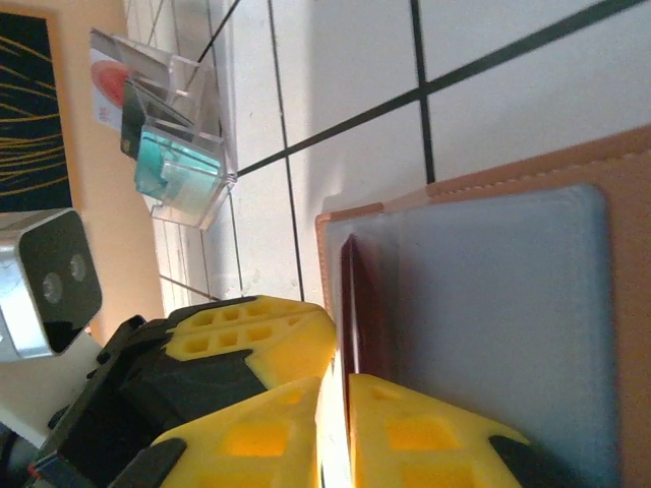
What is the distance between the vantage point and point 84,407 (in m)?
0.13

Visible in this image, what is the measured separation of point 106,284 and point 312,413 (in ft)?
2.34

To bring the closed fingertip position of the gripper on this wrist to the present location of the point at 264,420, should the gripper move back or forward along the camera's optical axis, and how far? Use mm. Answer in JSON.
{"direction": "back", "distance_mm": 23}

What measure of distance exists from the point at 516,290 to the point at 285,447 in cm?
6.0

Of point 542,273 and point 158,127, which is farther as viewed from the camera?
point 158,127

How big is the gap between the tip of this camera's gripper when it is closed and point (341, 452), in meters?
0.13

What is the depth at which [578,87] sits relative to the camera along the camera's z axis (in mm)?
87

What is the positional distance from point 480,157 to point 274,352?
3.57 inches

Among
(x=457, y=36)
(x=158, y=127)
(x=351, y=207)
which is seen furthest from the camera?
(x=158, y=127)

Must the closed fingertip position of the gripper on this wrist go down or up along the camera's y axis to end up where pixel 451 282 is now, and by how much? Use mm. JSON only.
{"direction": "up", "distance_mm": 25}

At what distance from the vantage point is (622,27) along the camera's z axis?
0.08 meters

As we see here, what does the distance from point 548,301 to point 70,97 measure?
2.562 ft

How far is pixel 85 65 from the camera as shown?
664 mm

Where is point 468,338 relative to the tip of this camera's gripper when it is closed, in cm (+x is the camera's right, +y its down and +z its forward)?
(3.5, -1.1, 0.9)

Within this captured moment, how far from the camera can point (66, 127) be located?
65.2 cm

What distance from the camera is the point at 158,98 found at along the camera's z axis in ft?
0.90

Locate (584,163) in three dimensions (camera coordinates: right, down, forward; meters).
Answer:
(0.056, -0.018, 0.086)

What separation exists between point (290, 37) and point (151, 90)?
13.0cm

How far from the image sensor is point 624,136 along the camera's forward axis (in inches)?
3.18

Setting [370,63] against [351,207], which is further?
[351,207]

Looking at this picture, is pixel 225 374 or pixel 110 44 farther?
pixel 110 44

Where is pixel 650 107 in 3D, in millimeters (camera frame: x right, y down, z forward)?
(63, -27, 77)

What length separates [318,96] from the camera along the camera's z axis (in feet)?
0.58

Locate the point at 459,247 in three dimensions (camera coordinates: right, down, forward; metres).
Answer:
(0.035, 0.000, 0.103)

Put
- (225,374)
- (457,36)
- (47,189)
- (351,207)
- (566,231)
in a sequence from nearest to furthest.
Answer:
(566,231)
(457,36)
(225,374)
(351,207)
(47,189)

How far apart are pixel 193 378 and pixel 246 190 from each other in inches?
6.17

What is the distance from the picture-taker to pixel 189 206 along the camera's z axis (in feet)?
1.04
